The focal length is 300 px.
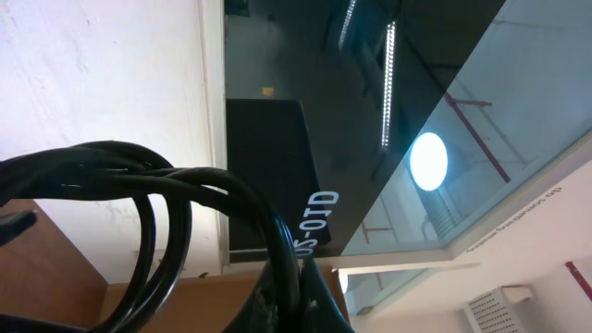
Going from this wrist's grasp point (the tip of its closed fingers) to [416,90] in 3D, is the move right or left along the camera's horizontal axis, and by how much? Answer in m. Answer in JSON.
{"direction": "right", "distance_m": 0.232}

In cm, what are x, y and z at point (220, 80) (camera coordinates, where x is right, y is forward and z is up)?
(-12.0, 47.5, 13.8)

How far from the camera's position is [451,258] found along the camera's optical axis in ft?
4.016

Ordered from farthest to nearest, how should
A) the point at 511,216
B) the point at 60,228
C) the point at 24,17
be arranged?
1. the point at 511,216
2. the point at 60,228
3. the point at 24,17

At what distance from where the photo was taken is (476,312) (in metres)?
1.840

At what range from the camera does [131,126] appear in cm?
50.5

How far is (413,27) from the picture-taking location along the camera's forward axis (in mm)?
471

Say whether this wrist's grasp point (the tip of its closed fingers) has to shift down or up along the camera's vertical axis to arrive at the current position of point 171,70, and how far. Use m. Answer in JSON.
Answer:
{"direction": "up", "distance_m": 0.175}

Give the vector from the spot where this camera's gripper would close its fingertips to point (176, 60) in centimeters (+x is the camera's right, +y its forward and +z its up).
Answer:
(-17.2, 33.5, 18.7)

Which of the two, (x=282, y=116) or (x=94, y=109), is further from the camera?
(x=282, y=116)

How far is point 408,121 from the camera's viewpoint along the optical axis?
64.4cm

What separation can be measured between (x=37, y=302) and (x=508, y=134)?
1.159 meters

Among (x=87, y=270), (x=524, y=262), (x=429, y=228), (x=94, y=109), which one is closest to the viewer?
(x=94, y=109)

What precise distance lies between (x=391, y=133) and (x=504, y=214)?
2.103 feet

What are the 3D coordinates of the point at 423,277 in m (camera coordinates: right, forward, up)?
(0.600, 1.414, -0.521)

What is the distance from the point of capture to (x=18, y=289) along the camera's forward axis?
0.574 m

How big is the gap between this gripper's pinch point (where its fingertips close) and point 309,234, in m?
0.920

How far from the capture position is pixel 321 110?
582 millimetres

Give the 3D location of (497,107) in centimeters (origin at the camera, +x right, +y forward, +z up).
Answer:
(45.6, 67.6, 13.5)

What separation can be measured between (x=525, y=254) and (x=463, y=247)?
379mm

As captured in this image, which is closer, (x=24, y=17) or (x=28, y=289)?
(x=24, y=17)

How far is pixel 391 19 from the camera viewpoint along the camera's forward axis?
0.456 meters

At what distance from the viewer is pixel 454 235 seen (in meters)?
1.207

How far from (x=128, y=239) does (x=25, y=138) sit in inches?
14.83

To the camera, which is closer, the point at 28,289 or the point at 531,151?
the point at 28,289

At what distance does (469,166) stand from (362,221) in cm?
35.4

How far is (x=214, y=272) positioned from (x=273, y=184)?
0.486 metres
